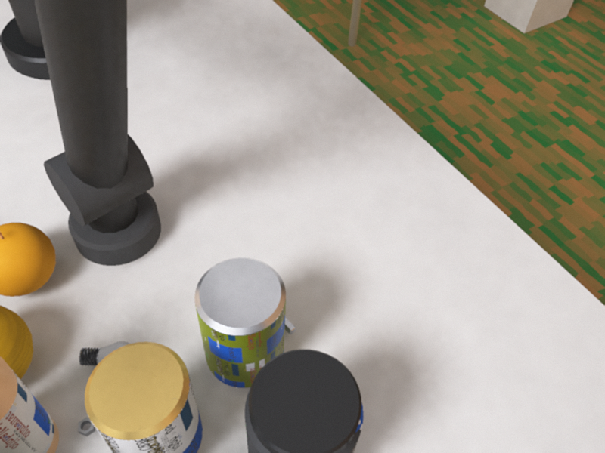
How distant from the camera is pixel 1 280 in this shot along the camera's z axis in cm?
53.3

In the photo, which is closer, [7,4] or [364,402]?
[364,402]

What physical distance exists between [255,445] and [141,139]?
459 mm

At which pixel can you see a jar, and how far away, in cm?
(303, 405), 38.9 cm

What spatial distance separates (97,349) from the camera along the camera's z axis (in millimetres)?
524

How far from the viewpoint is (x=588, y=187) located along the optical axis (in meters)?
1.582

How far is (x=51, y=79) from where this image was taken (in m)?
0.406

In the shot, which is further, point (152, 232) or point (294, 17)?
point (294, 17)

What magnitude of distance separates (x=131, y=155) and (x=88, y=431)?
0.818 feet

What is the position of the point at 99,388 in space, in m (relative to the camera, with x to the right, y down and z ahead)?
(-0.145, 0.116, 0.409)

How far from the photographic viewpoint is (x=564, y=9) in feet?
6.816

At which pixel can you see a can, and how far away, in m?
(240, 318), 0.449 m

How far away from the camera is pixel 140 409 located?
1.315 feet

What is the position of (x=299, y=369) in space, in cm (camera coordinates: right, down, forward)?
(-0.2, 10.1, 40.5)

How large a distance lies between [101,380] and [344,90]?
53.5cm

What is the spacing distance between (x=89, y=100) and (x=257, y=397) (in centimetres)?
23.8

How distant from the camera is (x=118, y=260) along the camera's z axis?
59.6 cm

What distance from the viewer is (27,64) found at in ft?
2.527

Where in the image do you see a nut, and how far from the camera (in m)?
(82,425), 0.497 m

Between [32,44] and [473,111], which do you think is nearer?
[32,44]
